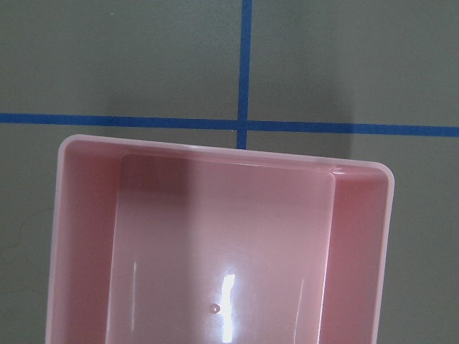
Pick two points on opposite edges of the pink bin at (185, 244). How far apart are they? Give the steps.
True size ~ 24.5 cm
Edges: (52, 238), (383, 262)
Apparent size = sqrt((383 - 52)**2 + (262 - 238)**2) = 332 px
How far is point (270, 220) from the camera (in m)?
0.339
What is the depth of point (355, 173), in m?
0.282
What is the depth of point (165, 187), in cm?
34.0
